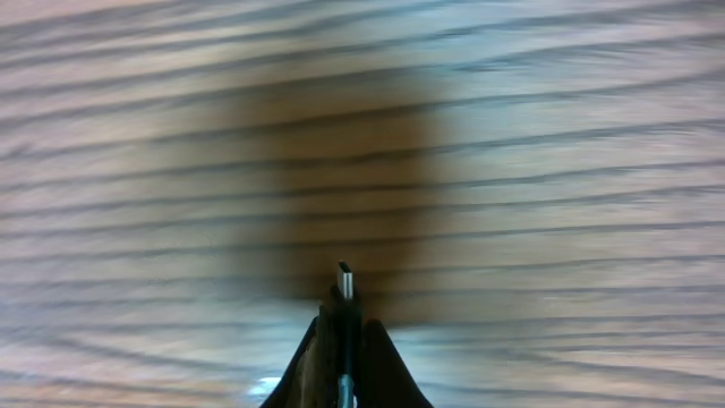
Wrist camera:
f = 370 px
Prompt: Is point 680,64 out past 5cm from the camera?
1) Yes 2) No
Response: 1) Yes

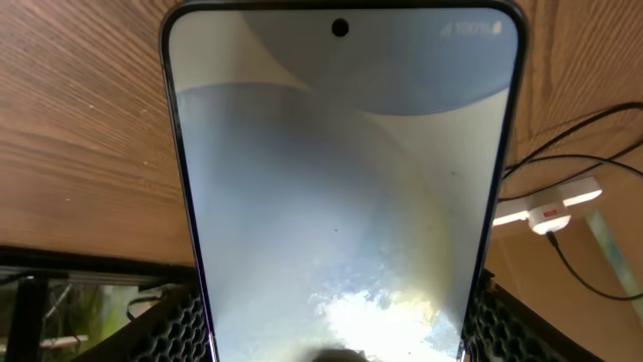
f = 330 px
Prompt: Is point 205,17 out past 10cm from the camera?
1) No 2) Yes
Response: 1) No

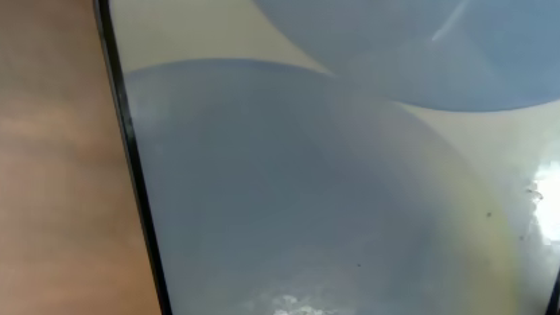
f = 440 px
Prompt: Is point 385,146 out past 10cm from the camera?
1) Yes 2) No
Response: 2) No

